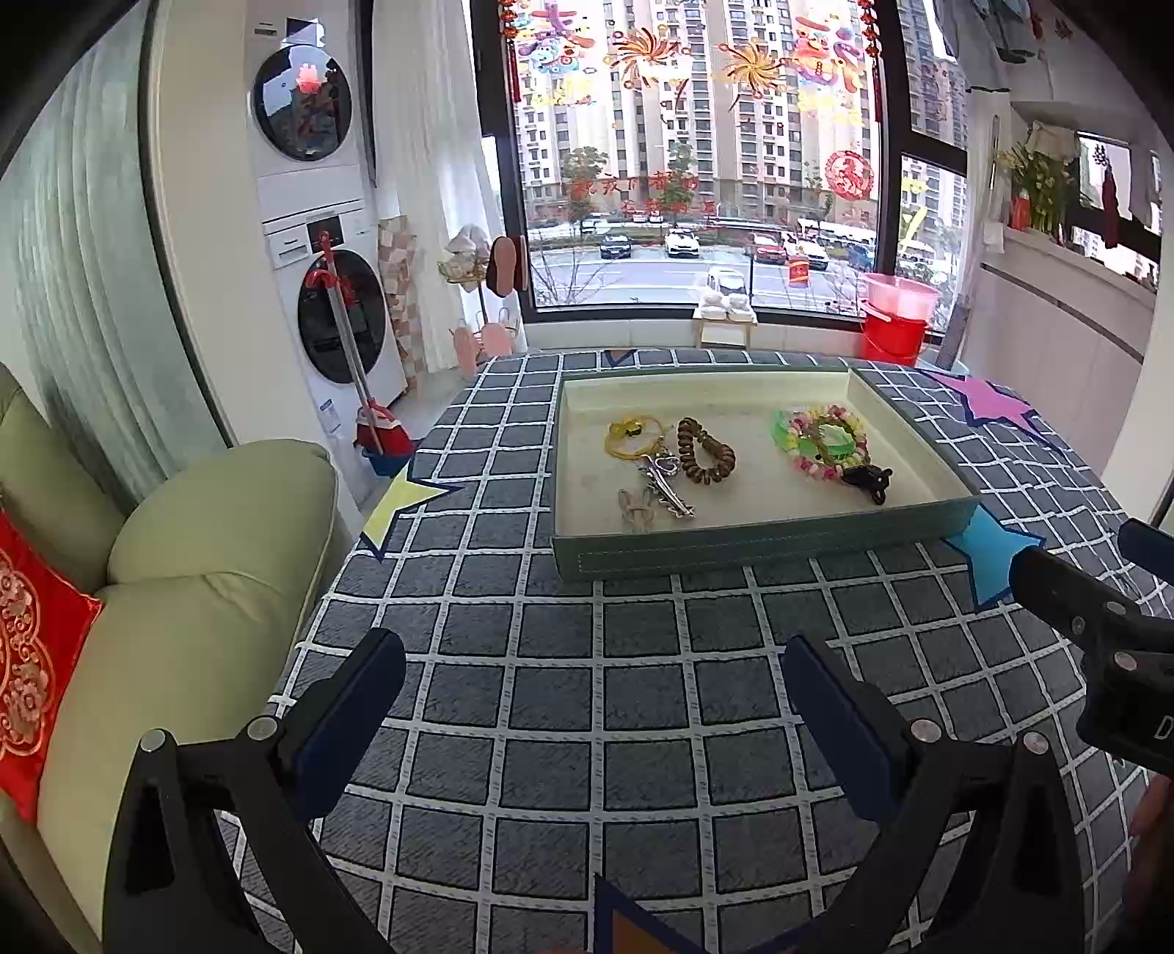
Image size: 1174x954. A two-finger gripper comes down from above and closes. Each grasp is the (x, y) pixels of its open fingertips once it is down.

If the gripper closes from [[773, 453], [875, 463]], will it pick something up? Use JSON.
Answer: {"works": true}

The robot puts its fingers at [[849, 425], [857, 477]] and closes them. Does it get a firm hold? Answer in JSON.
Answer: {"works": false, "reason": "slips"}

